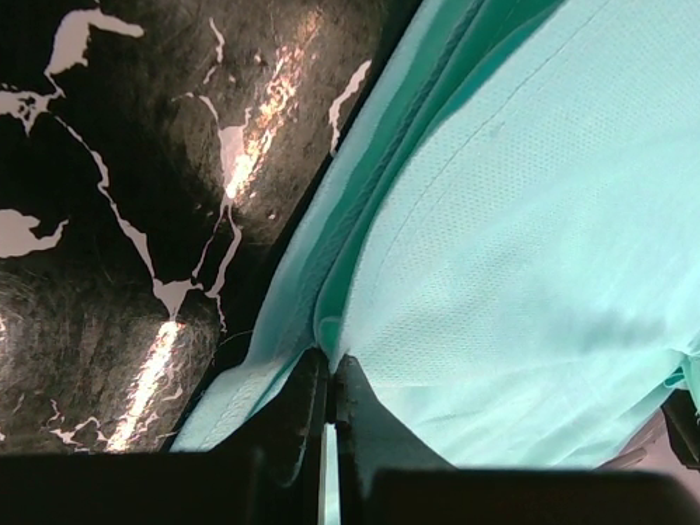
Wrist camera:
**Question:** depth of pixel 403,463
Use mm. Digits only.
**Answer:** 75

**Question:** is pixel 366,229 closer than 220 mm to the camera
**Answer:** Yep.

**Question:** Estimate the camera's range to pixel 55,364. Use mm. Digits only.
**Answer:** 107

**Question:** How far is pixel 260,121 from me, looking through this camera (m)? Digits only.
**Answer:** 0.098

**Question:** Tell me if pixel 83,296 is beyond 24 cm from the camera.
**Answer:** Nope.

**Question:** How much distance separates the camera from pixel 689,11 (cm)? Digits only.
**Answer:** 14.0

